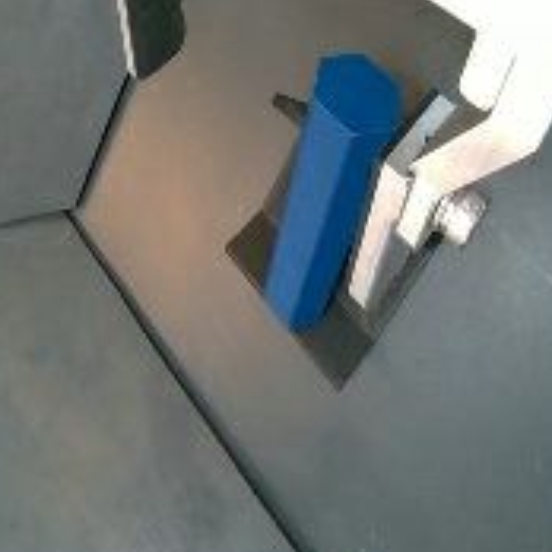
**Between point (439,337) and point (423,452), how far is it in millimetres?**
about 66mm

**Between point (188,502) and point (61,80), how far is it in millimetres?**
about 312mm

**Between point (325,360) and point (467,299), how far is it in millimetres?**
about 103mm

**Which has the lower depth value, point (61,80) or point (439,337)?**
point (439,337)

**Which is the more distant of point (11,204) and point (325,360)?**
point (11,204)

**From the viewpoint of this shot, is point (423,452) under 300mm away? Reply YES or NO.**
NO

